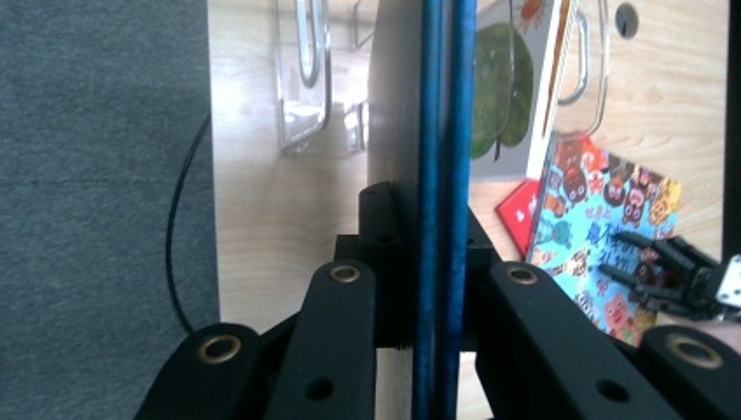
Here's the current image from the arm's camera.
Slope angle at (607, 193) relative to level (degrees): 0 deg
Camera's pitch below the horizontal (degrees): 67 deg
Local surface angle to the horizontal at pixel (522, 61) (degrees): 83 deg
